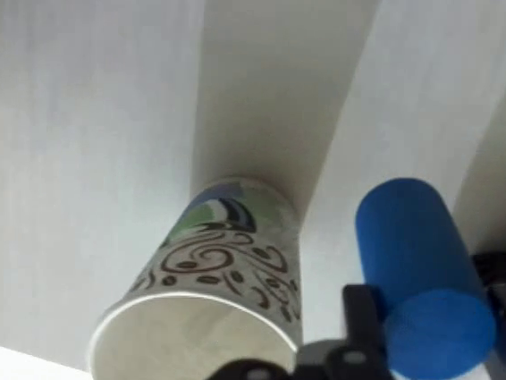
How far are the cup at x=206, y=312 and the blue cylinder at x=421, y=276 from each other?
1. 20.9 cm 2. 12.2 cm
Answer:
2.
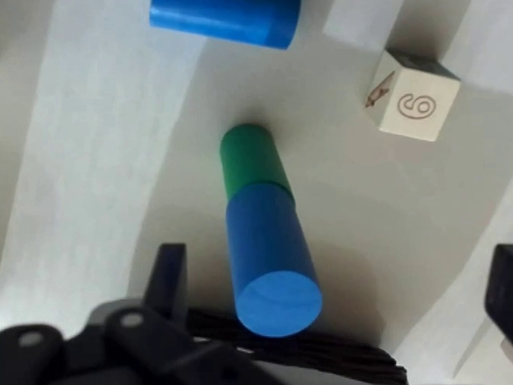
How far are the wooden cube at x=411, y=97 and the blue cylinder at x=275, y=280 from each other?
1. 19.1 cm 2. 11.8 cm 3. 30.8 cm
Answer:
2.
